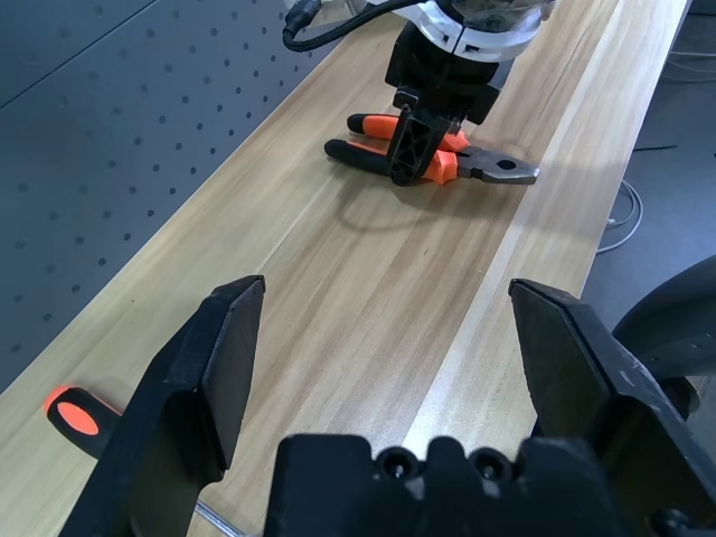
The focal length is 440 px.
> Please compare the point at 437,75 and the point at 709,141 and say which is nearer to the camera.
point at 437,75
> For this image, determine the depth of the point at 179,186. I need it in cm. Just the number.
33.1
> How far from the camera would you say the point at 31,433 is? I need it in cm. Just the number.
25.2
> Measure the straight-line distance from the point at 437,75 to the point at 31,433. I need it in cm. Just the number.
30.5
